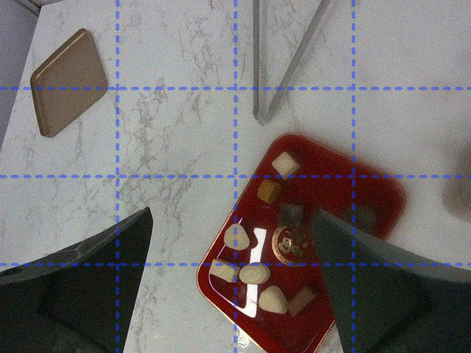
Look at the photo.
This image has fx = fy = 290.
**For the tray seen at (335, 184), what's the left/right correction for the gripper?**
12.5 cm right

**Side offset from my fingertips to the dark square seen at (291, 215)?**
7.0 cm right

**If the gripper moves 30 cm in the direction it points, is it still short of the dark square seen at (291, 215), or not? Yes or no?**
no

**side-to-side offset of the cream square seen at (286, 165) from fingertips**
6.8 cm right

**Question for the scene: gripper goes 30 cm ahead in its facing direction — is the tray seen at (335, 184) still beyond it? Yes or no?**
no

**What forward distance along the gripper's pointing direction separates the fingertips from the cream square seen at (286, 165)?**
approximately 16.1 cm

